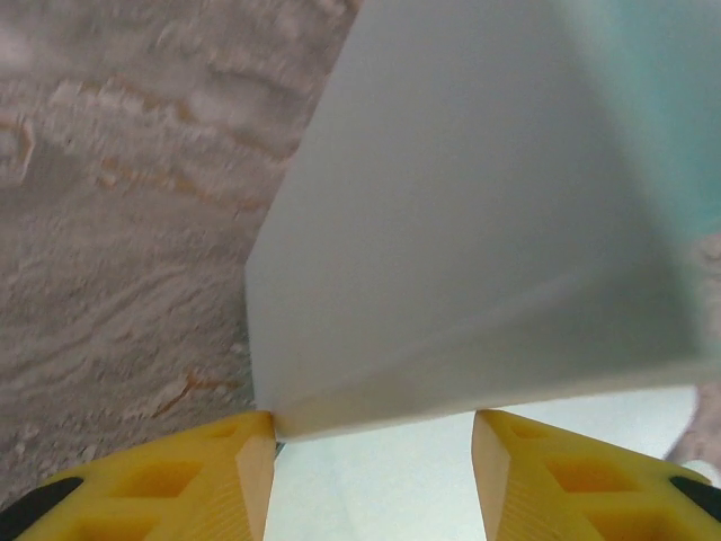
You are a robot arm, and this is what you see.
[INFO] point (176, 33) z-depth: 114 millimetres
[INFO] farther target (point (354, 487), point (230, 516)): Point (354, 487)
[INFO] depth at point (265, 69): 125 millimetres
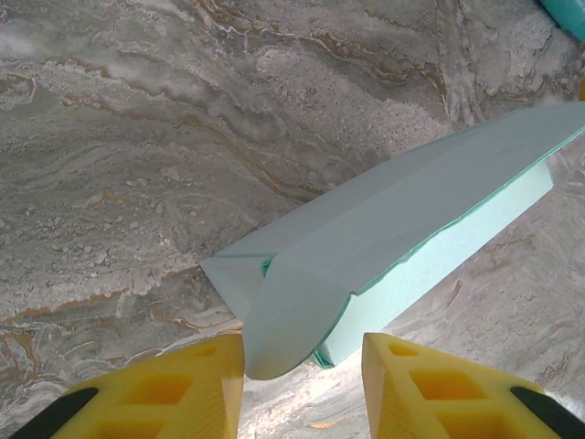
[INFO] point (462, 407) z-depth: 57 millimetres
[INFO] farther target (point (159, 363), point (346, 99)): Point (346, 99)
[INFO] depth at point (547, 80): 362 millimetres
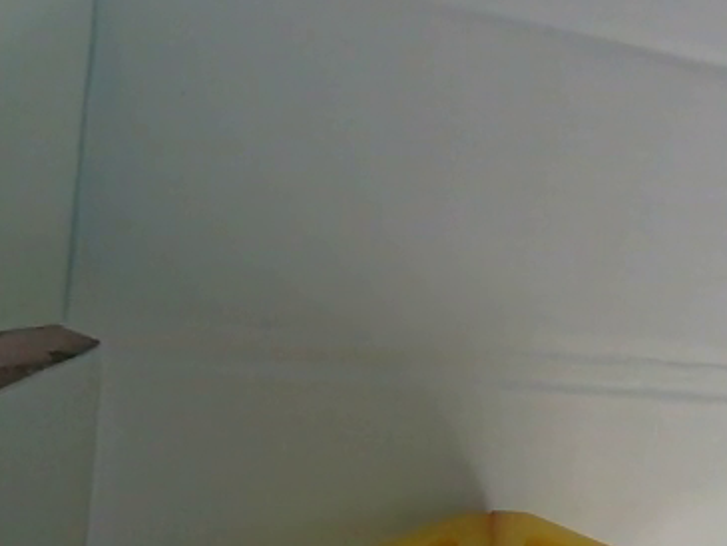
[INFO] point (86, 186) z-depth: 90 millimetres
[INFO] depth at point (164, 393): 94 millimetres
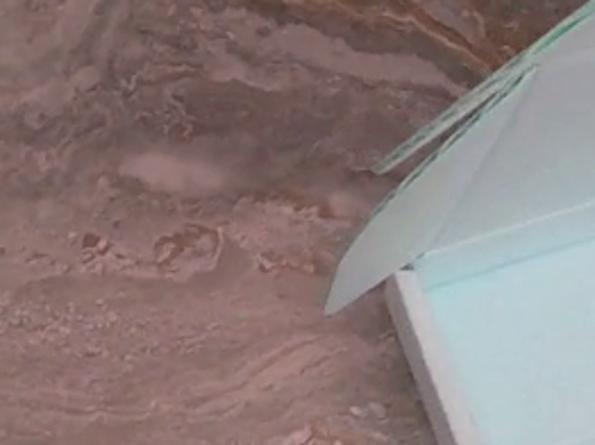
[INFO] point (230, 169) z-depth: 284 millimetres
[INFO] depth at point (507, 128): 160 millimetres
